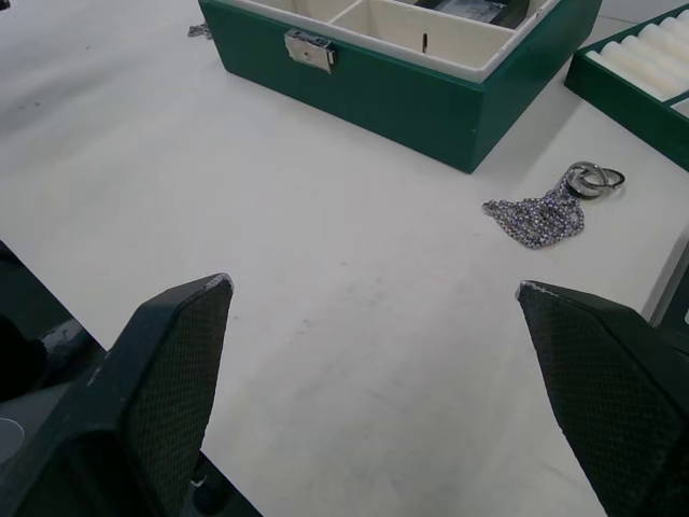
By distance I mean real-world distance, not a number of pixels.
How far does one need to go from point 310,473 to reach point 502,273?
0.119 meters

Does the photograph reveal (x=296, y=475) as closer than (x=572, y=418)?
No

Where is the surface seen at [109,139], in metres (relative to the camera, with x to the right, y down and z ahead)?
(-0.170, -0.085, 0.302)

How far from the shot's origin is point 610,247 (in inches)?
7.52

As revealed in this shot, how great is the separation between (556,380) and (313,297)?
5.21 inches

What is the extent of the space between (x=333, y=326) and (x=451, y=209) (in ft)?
0.293

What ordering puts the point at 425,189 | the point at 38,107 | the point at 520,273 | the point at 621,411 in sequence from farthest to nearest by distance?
the point at 38,107 → the point at 425,189 → the point at 520,273 → the point at 621,411

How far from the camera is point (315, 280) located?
21.1 cm

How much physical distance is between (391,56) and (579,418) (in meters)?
0.198

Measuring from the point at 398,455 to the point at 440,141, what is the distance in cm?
16.1

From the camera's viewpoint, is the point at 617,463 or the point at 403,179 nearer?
the point at 617,463

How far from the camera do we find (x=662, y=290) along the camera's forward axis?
0.582 feet

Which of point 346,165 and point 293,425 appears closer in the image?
point 293,425

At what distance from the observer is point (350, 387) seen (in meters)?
0.175

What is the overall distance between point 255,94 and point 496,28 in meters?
0.169

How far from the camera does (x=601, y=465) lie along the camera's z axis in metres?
0.072

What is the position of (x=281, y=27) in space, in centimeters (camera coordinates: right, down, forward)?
(-3.8, -14.0, 25.5)

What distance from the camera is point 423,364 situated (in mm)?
176

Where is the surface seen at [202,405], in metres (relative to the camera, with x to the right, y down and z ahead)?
(-0.027, 0.029, 0.082)

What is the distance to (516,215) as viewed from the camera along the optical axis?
0.691ft

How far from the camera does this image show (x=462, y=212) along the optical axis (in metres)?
0.221

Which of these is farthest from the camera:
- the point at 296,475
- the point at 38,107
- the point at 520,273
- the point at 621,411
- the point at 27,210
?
the point at 38,107

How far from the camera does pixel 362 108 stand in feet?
0.847
